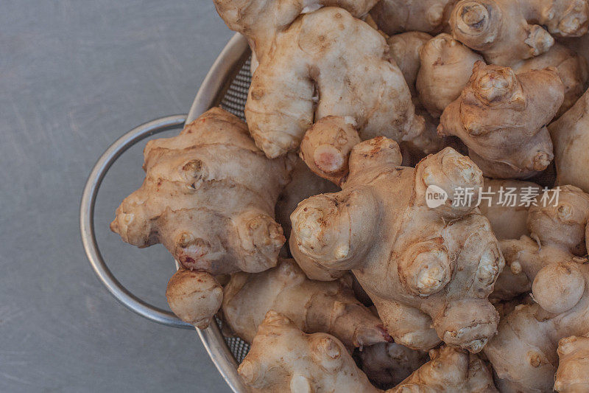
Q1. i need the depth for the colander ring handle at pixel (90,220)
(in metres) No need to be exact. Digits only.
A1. 0.32

